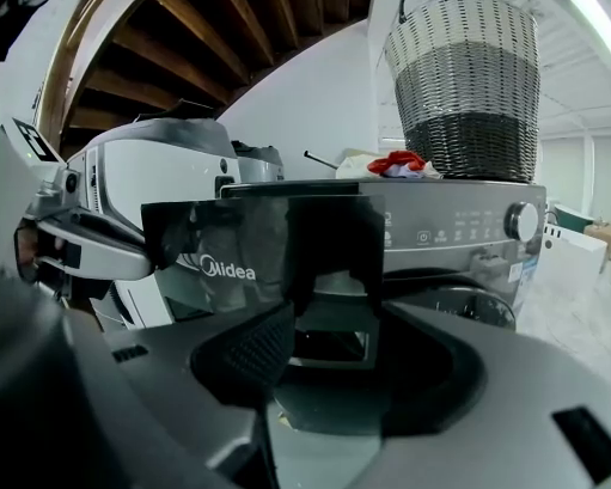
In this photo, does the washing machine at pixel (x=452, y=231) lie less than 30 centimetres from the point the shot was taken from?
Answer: Yes.
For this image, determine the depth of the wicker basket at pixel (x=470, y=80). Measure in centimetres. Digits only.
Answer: 16.0
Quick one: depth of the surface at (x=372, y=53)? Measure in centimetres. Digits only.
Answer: 107.0
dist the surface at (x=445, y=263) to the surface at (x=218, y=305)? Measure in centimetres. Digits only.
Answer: 26.7
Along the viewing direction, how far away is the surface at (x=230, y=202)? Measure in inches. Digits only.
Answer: 4.3
